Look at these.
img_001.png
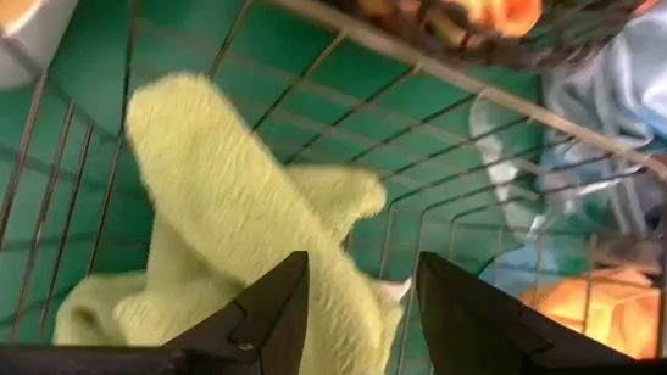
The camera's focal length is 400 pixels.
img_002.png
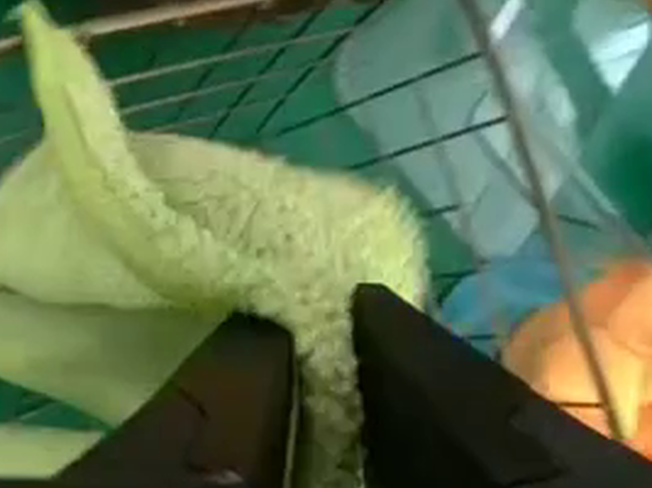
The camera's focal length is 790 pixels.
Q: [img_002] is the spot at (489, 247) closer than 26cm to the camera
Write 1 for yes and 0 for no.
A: 0
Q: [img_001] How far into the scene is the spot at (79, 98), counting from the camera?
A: 18.7cm.
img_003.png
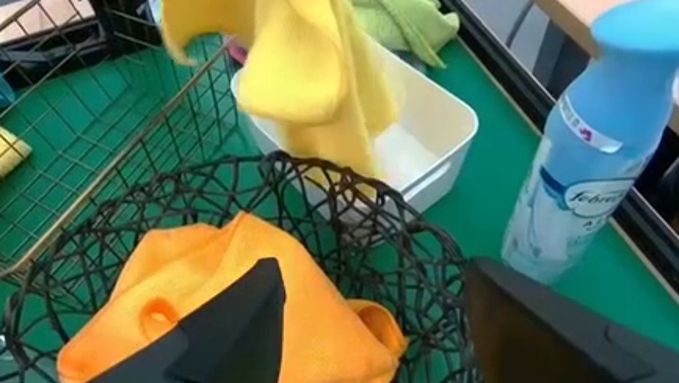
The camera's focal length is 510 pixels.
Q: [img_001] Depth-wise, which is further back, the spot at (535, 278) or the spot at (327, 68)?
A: The spot at (535, 278).
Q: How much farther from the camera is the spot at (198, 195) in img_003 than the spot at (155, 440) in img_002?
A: 32.3cm.
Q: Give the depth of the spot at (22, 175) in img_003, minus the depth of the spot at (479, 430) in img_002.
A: 45.6cm.
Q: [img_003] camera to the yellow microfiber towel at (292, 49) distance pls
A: 26.9cm.
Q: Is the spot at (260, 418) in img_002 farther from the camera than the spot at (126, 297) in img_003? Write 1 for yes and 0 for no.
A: 0
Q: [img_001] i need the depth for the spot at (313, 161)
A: 25.3cm.
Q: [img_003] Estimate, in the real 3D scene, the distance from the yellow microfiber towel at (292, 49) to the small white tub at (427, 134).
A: 23.8cm.
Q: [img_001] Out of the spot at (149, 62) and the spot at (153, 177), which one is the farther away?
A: The spot at (149, 62).
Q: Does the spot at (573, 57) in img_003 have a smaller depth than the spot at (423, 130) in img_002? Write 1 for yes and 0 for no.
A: 0
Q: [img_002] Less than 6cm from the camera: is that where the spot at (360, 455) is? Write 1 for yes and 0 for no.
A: 0
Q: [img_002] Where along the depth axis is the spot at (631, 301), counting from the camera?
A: 35.1cm.
